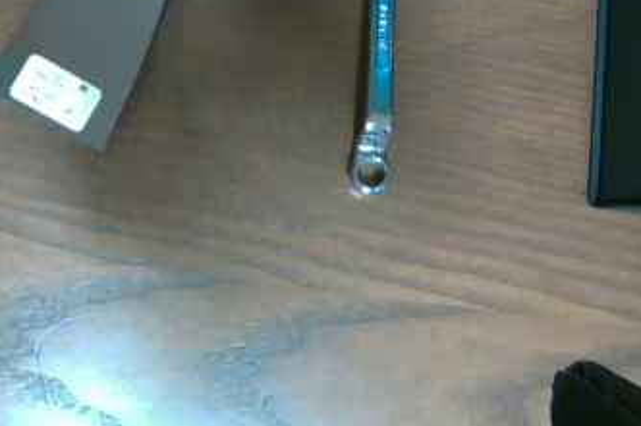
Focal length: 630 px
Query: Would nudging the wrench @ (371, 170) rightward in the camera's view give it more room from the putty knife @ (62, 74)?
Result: yes
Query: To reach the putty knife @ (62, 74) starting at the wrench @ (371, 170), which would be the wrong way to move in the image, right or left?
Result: right
